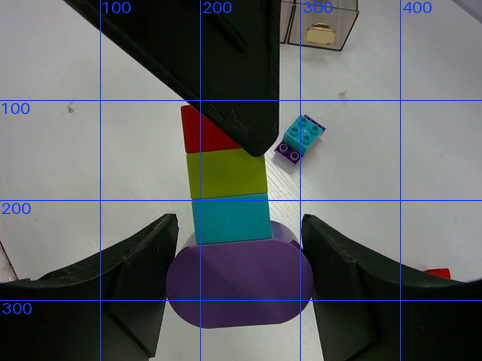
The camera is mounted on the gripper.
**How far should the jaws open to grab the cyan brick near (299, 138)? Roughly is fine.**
3 cm

